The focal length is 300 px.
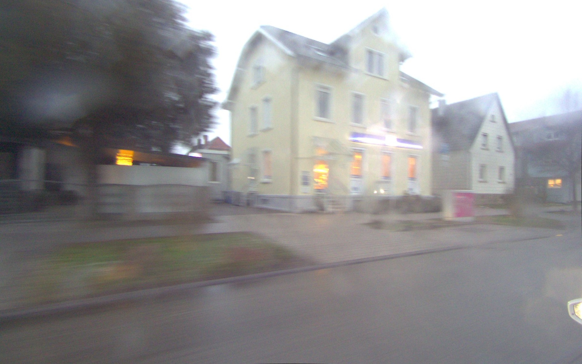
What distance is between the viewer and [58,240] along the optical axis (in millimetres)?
7678

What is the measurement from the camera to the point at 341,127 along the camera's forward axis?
1869 cm

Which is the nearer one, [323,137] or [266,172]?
[323,137]

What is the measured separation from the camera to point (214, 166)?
100 feet

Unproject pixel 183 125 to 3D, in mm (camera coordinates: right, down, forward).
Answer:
(-3894, -1984, 10550)

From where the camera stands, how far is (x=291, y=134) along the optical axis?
17.4m

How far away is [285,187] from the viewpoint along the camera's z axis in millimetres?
17847

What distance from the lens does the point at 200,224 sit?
6951 mm

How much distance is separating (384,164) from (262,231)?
14.2 meters

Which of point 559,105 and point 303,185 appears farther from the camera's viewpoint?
point 559,105

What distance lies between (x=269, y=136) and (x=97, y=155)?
434 inches

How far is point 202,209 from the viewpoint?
268 inches

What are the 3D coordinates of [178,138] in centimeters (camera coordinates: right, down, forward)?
(-403, -153, 1048)

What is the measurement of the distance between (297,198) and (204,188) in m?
10.4

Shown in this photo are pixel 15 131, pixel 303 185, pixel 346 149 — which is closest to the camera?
pixel 15 131

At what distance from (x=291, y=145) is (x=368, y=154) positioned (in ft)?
18.7

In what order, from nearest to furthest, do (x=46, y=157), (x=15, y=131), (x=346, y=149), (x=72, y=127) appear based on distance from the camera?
(x=15, y=131) < (x=72, y=127) < (x=346, y=149) < (x=46, y=157)

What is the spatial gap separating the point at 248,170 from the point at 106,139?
12407mm

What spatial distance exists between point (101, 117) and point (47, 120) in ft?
5.96

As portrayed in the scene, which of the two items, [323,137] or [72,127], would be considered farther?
[323,137]

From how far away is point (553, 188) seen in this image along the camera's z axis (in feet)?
115

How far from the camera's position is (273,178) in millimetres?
19239

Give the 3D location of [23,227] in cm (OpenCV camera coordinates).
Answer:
(-860, 134, 952)
